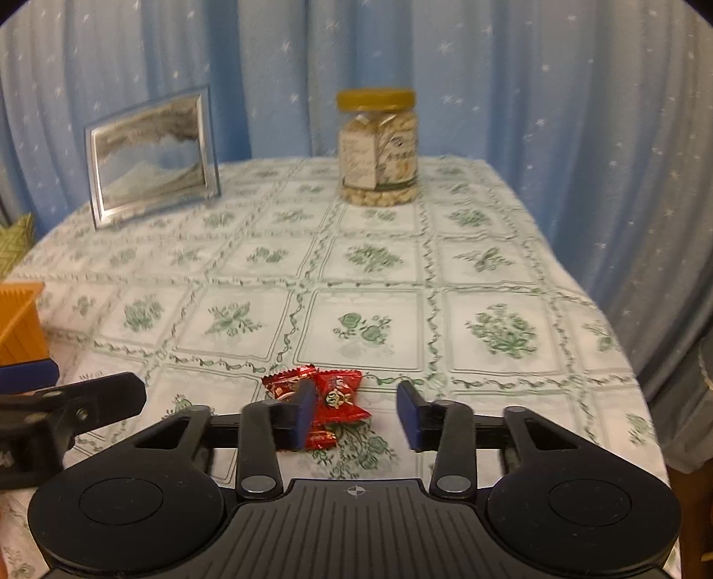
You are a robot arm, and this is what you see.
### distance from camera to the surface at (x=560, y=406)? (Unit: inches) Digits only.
6.9

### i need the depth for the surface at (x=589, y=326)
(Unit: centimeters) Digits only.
22.1

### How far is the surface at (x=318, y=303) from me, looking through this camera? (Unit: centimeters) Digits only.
25.8

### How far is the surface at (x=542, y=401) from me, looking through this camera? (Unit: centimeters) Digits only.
18.0

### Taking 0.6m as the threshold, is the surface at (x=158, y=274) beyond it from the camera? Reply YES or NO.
NO

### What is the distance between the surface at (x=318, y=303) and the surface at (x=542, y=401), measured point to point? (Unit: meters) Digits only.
0.177

